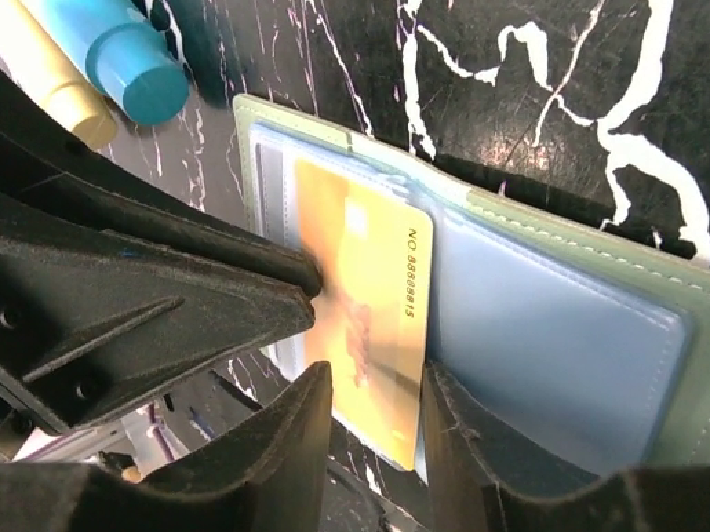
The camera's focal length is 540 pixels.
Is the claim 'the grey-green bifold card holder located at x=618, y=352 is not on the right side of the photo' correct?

No

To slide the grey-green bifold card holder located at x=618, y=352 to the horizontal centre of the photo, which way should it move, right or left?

Left

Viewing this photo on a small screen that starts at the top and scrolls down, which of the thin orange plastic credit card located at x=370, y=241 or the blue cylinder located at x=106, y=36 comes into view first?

The blue cylinder

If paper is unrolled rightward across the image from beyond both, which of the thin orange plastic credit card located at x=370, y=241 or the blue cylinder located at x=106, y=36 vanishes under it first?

The blue cylinder

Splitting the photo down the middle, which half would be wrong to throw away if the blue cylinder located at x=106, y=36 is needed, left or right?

Left

